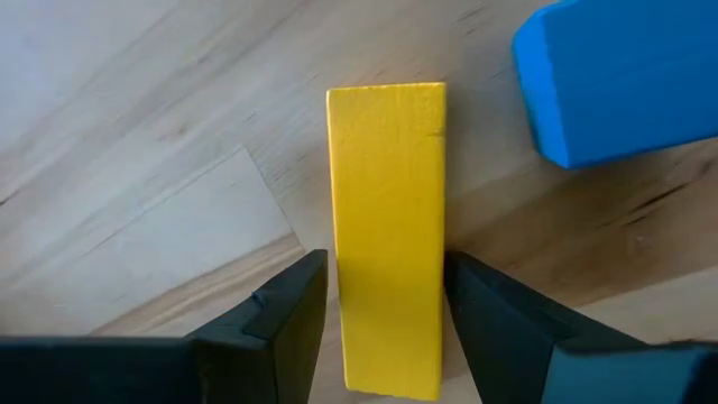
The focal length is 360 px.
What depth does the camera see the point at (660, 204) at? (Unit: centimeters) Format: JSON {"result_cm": 8.9}
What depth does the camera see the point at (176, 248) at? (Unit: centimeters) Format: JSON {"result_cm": 12.8}
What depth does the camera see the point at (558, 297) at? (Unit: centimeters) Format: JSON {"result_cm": 10.1}
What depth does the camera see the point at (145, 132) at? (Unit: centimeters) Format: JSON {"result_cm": 11.8}
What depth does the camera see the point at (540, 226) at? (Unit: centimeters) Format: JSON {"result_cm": 9.7}
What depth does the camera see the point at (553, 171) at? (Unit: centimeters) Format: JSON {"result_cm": 9.2}
